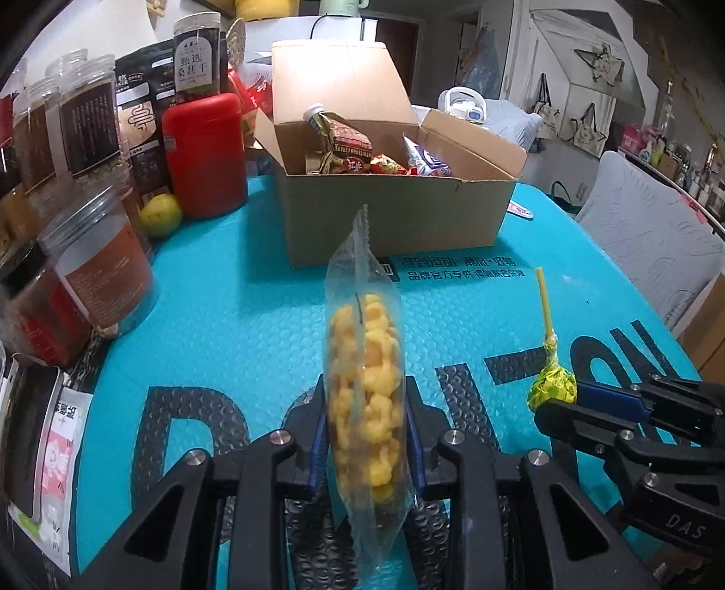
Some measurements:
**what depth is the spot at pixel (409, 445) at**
77 mm.

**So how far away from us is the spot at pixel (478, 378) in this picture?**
176 mm.

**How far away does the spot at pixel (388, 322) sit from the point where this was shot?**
92 mm.

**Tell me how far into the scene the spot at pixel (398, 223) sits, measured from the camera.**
241 mm.

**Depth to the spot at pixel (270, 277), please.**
235 mm.

